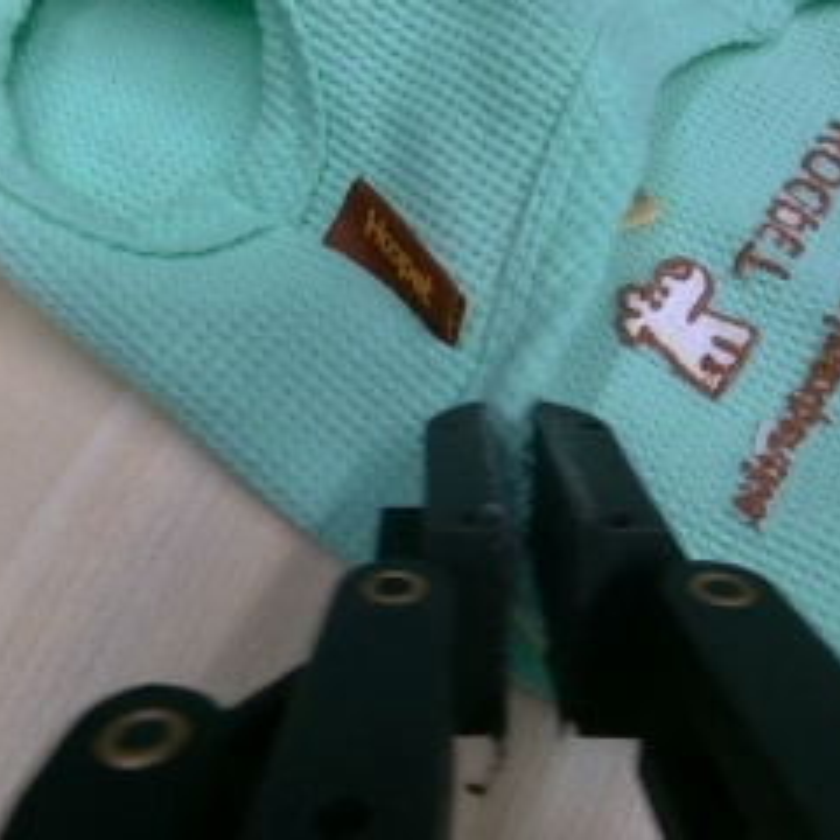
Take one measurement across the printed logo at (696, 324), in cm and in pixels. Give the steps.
True size ≈ 2.0 cm
Edges: (637, 284), (744, 357)
Size in pixels = √((744 - 637)² + (357 - 284)²) = 130 px
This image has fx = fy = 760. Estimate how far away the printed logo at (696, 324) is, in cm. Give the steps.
Distance from the camera = focal length × true size / size in pixels = 760 × 2.0 / 130 = 11.7 cm
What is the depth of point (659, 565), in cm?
7.6
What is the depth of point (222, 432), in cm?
10.3
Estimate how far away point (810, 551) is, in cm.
10.6
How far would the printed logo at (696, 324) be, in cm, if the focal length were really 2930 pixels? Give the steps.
Distance from the camera = focal length × true size / size in pixels = 2930 × 2.0 / 130 = 45.1 cm
